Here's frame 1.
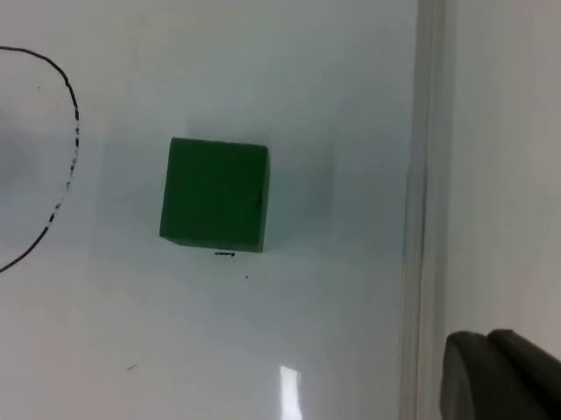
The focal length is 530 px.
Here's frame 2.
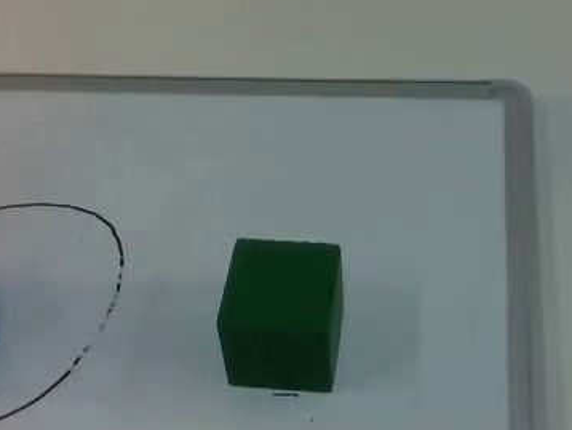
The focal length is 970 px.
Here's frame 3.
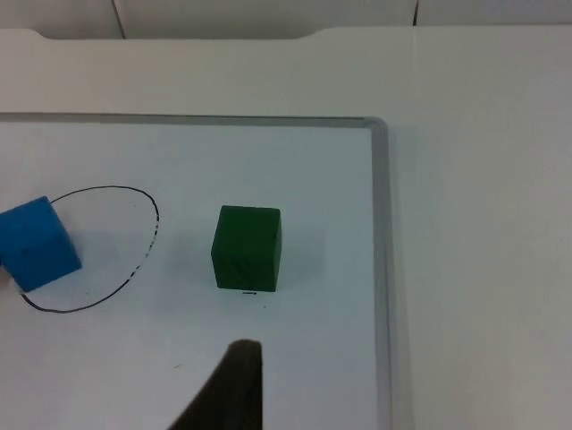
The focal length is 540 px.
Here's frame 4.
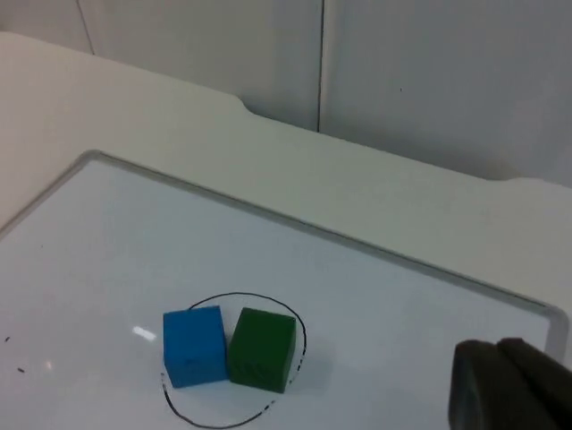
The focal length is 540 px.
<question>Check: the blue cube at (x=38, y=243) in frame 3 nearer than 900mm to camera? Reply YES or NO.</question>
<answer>YES</answer>
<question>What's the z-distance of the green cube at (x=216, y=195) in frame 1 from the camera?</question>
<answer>260mm</answer>
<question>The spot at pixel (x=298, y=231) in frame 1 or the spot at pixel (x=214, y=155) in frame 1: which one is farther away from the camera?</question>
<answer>the spot at pixel (x=298, y=231) in frame 1</answer>
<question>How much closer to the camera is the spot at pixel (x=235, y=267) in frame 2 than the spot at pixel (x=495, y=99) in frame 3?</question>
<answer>164mm</answer>
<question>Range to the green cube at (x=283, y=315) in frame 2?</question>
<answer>411mm</answer>
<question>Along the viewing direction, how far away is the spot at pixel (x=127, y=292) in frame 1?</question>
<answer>305mm</answer>
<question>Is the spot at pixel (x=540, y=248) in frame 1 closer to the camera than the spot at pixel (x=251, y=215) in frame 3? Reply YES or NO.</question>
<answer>YES</answer>
